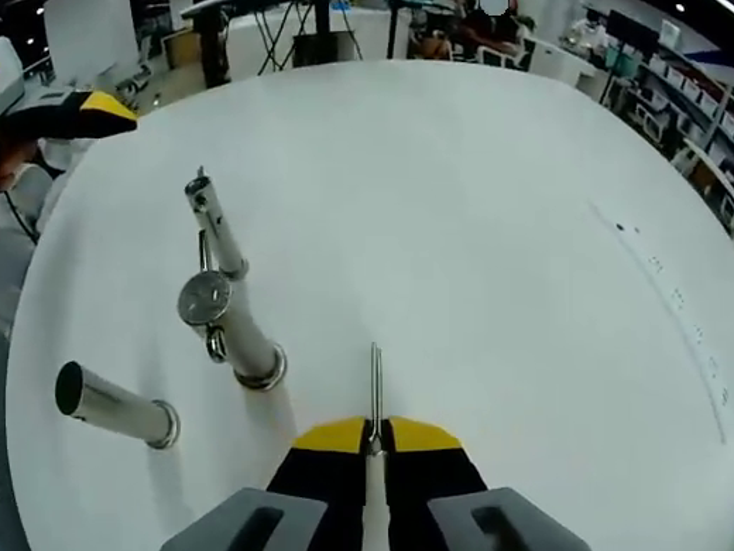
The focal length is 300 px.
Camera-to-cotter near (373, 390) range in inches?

5.0 in.

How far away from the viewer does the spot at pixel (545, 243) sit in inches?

7.4 in.

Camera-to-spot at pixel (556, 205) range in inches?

8.6 in.

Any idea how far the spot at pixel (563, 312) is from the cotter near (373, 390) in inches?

4.9 in.

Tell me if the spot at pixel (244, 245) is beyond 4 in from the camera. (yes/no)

Yes.

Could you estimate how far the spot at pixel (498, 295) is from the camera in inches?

6.3 in.

